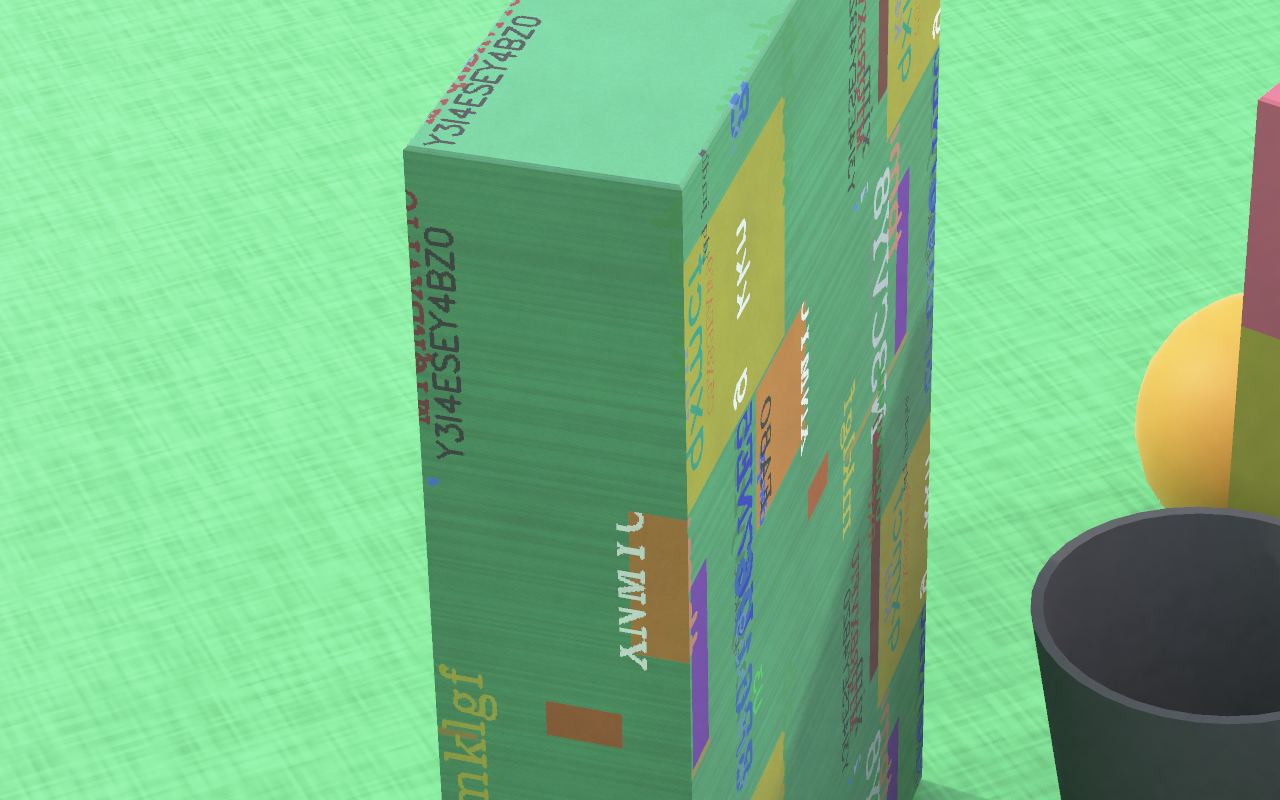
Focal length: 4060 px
which one is more distant point (x=420, y=220) or point (x=878, y=342)
Point (x=878, y=342)

I'd like the distance from the camera to point (x=1216, y=419). Give it in centimetres.
~109 centimetres

How far is point (x=818, y=653) from where the picture was taken? Give it in centimetres.
~91 centimetres

Could you work out the distance between point (x=878, y=342) and point (x=1216, y=419)? Give it in centimetres.
~20 centimetres

Estimate the camera's range to point (x=100, y=34). Give it in centimetres.
~140 centimetres

